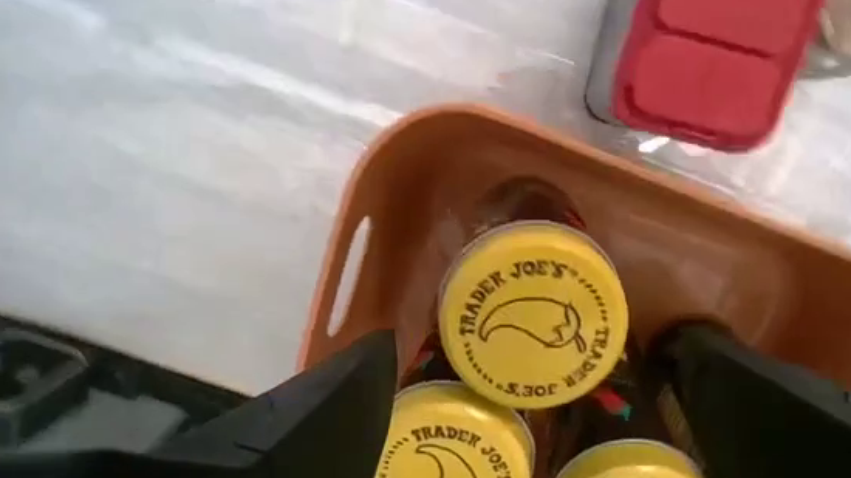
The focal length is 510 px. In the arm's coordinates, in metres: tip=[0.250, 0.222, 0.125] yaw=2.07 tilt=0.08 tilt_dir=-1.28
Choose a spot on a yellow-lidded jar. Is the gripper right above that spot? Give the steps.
Yellow-lidded jar: at (533, 311)
Going straight down, the gripper lands at: (542, 305)
Gap right in the image ≈ -0.002 m
Gap up in the image ≈ -0.002 m
Image right, in the arm's axes = (cos(yaw), sin(yaw)) = (cos(2.07), sin(2.07)) = (-0.479, 0.878)
Image up, in the arm's axes = (-sin(yaw), cos(yaw)) = (-0.878, -0.479)
Move = gap right × image right + gap up × image up = -0.002 × (-0.479, 0.878) + (-0.002) × (-0.878, -0.479) = (0.003, -0.001) m
New position = tip + move = (0.250, 0.222) + (0.003, -0.001) = (0.253, 0.221) m
Distance to move = √(0.003² + (-0.001)²) = 0.003 m
Lined up (within 0.02 m)? 0.003 < 0.02, so yes
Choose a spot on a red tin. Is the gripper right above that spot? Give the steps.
Red tin: at (720, 53)
Going straight down, the gripper lands at: (542, 305)
Gap right in the image ≈ 0.047 m
Gap up in the image ≈ 0.062 m
Image right, in the arm's axes = (cos(yaw), sin(yaw)) = (cos(2.07), sin(2.07)) = (-0.479, 0.878)
Image up, in the arm's axes = (-sin(yaw), cos(yaw)) = (-0.878, -0.479)
Move = gap right × image right + gap up × image up = 0.047 × (-0.479, 0.878) + 0.062 × (-0.878, -0.479) = (-0.077, 0.012) m
New position = tip + move = (0.250, 0.222) + (-0.077, 0.012) = (0.173, 0.234) m
Distance to move = √((-0.077)² + 0.012²) = 0.078 m
Lined up (within 0.02 m)? 0.078 ≥ 0.02, so no
